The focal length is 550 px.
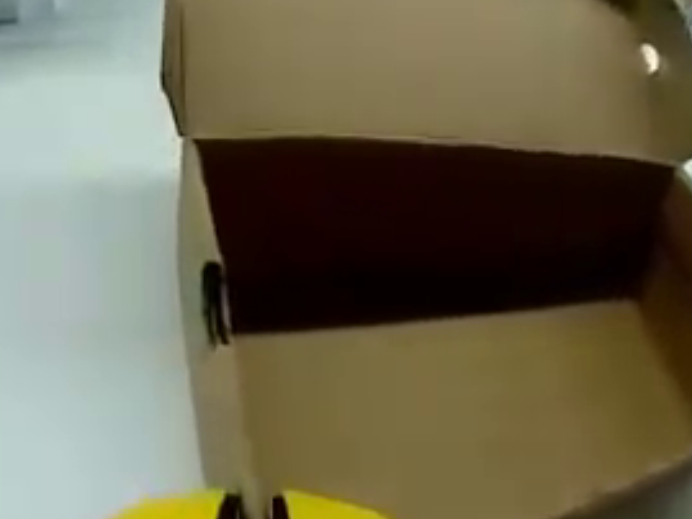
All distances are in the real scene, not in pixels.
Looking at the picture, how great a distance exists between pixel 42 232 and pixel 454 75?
228 millimetres

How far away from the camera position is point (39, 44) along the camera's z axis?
0.397m

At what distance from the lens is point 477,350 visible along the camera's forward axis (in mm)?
260

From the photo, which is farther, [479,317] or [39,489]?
[479,317]

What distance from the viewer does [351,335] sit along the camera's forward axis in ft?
0.806

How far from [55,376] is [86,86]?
0.252 metres

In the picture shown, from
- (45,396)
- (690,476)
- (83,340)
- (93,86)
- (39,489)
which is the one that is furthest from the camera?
(93,86)

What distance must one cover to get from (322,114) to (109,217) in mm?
137

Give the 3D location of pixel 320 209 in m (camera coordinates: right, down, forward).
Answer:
(-0.011, -0.021, 0.225)

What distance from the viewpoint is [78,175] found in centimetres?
29.3

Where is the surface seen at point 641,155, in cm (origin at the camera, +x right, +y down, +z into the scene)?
(18.5, -6.1, 29.6)

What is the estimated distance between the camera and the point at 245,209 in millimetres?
214

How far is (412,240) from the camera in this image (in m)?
0.251

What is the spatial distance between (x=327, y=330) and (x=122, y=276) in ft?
0.345

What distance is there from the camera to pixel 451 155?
0.737 feet

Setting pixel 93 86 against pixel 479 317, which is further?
pixel 93 86

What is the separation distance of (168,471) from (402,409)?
0.101 m

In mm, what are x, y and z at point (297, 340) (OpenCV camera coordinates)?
(-21, 36, 237)

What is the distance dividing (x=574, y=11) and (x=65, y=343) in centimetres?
33.7

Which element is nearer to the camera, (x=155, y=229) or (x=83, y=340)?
(x=83, y=340)

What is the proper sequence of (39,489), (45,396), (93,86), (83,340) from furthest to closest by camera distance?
(93,86), (83,340), (45,396), (39,489)

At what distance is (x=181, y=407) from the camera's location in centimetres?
21.4

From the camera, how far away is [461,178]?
235 mm
